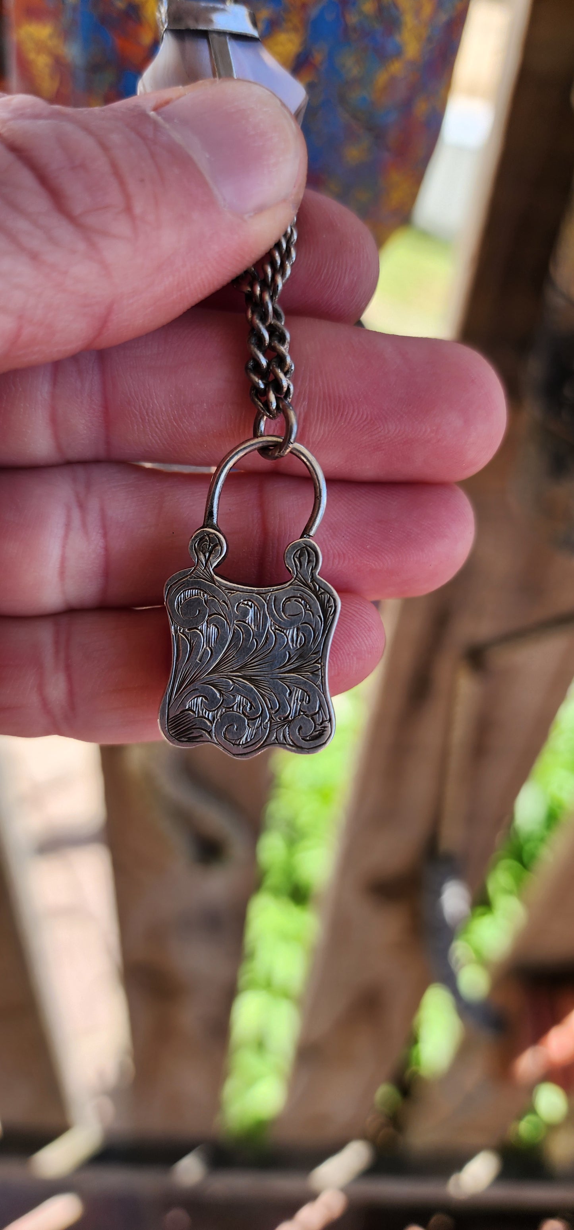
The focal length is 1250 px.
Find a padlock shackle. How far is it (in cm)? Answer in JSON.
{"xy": [251, 449], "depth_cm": 15.1}
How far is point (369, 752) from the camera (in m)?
0.210
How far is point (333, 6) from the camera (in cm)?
14.4
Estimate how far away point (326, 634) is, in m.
0.152
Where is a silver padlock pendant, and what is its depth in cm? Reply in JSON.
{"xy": [251, 642], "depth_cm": 15.3}
